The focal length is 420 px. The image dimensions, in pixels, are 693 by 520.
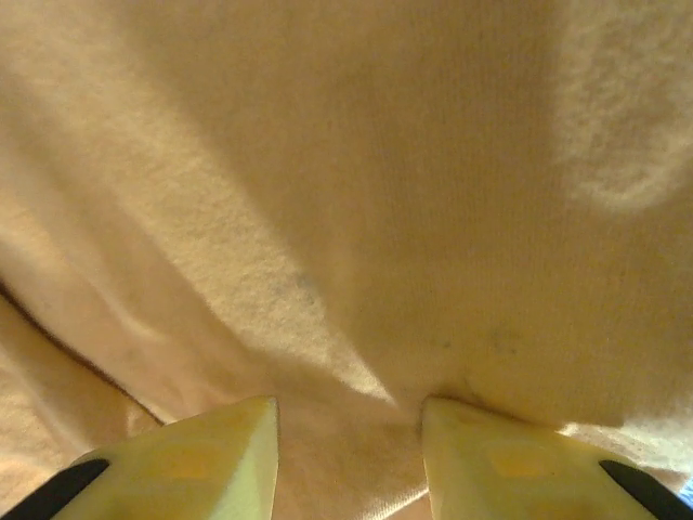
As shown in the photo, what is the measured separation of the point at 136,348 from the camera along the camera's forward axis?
0.102 meters

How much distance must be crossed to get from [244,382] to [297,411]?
0.045 feet

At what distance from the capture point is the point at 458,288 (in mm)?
69

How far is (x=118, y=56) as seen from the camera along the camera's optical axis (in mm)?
62

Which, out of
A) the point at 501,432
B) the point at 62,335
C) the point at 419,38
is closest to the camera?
the point at 419,38

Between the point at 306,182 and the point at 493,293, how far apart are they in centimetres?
3.5

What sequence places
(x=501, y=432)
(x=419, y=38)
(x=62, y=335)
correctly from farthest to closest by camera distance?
(x=62, y=335), (x=501, y=432), (x=419, y=38)

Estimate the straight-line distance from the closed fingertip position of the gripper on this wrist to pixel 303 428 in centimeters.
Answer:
1.5

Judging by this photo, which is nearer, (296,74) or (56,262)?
(296,74)

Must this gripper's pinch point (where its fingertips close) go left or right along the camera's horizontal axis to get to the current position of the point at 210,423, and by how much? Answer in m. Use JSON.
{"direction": "left", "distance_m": 0.026}

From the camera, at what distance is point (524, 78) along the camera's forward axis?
5.1cm

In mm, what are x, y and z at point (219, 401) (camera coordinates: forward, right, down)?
(102, -32, 35)

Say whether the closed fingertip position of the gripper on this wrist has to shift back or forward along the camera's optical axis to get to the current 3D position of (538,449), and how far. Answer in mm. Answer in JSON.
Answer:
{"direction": "back", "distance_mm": 25}

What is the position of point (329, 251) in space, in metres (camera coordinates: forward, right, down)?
(0.071, -0.004, -0.001)

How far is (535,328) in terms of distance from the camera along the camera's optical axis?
7.0 cm

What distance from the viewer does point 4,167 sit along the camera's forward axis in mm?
74

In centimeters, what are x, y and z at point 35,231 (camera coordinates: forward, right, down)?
(8.5, -6.4, -0.5)

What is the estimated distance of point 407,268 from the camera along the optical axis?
0.067 meters

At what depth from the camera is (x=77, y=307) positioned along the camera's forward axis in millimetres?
98

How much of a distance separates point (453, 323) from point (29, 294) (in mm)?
94

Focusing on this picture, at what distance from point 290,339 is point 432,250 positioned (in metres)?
0.034

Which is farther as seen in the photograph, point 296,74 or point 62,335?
point 62,335

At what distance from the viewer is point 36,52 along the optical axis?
0.209 feet

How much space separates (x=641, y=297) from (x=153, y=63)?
7.9cm

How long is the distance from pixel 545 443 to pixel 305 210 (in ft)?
0.180

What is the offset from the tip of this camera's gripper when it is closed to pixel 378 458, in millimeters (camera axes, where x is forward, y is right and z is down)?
(8, 6, 13)

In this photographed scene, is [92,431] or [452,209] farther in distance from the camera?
[92,431]
